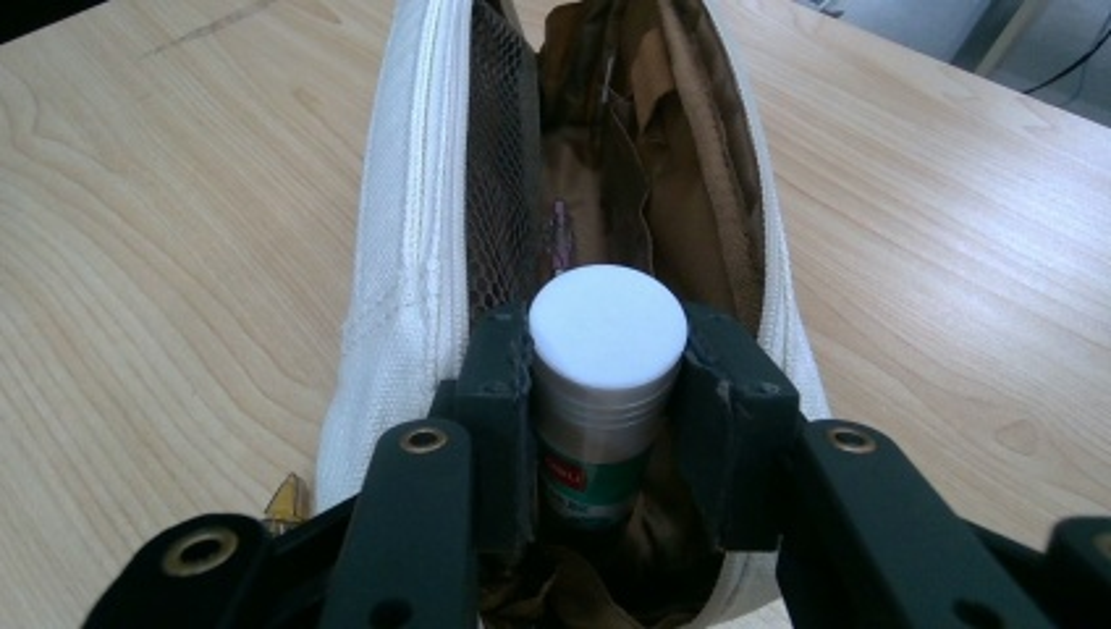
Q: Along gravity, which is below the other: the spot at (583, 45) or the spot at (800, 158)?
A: The spot at (800, 158) is lower.
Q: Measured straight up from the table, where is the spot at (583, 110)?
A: Its height is 2.0 cm.
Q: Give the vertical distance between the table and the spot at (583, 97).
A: It's 2.6 cm up.
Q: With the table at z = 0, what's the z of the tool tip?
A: The tips are 8.8 cm up.
